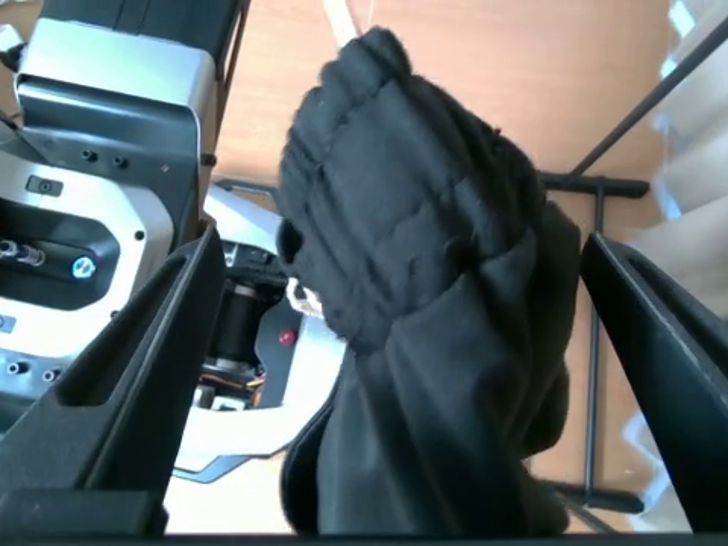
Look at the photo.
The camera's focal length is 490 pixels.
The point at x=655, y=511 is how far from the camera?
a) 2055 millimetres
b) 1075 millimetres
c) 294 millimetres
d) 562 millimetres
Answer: b
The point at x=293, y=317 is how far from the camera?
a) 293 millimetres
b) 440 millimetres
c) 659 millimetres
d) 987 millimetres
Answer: d
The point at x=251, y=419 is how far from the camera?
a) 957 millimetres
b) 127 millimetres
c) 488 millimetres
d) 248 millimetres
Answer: a
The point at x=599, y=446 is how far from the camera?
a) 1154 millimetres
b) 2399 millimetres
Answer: a
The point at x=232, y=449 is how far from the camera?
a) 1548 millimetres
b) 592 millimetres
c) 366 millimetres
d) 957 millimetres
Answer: d
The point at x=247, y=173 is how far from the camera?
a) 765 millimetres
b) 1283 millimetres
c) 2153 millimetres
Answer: b
